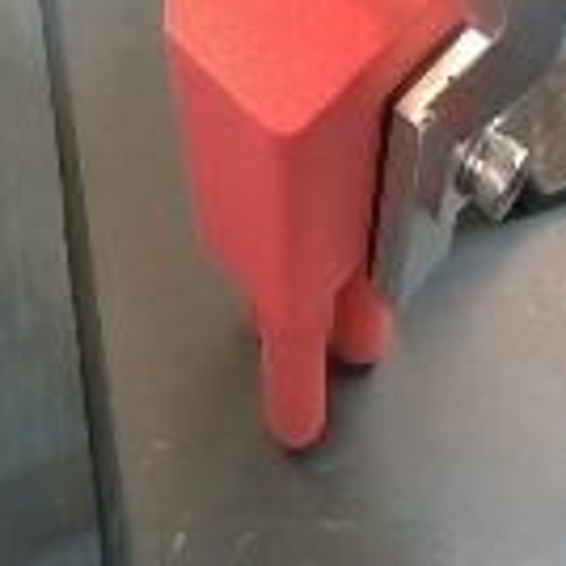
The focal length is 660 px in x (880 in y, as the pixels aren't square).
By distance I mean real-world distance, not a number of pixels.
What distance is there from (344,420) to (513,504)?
48 mm

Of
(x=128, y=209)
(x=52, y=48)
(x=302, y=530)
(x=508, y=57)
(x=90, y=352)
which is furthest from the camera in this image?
(x=52, y=48)

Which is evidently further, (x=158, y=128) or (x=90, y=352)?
(x=158, y=128)

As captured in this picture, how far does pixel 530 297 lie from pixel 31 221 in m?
0.152

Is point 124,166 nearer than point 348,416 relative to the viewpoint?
No

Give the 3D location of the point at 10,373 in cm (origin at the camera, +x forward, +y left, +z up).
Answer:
(16.7, 6.9, -1.7)

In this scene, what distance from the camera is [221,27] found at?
0.368 feet

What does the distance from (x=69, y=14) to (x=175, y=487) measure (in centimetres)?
16.1

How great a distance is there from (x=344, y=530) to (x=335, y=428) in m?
0.022

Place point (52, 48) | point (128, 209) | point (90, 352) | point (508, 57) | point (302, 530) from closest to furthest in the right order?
1. point (508, 57)
2. point (302, 530)
3. point (90, 352)
4. point (128, 209)
5. point (52, 48)

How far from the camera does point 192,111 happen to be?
0.391ft

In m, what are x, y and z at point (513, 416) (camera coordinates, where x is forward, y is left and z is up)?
(0.186, -0.065, -0.028)

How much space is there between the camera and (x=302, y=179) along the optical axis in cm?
11.1

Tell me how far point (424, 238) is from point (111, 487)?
0.331 feet

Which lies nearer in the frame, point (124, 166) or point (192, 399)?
point (192, 399)

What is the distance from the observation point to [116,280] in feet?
0.687

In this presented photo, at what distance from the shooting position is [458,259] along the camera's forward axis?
0.686ft

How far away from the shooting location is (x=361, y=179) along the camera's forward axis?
0.125m

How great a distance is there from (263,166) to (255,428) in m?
0.089

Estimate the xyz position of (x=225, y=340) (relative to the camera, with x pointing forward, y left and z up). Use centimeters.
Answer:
(19.9, 1.7, -1.3)

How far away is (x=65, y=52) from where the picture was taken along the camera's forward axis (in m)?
0.256

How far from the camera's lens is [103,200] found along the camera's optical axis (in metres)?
0.224

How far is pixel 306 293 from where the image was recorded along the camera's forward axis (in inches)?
5.22
